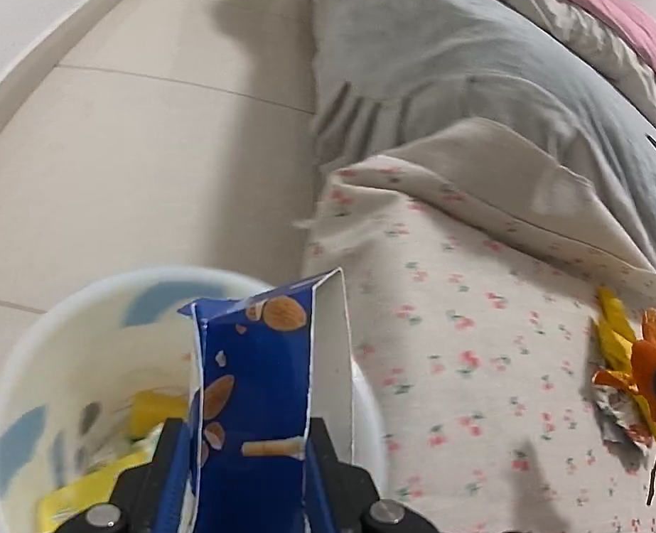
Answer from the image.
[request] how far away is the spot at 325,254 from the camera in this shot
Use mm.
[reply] 308 mm.
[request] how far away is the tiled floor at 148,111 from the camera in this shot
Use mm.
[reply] 733 mm.
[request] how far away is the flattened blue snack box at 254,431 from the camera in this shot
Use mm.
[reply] 120 mm.
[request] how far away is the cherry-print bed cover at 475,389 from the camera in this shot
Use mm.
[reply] 233 mm.
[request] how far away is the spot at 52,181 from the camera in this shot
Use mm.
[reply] 566 mm.
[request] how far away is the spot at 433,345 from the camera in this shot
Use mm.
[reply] 235 mm.
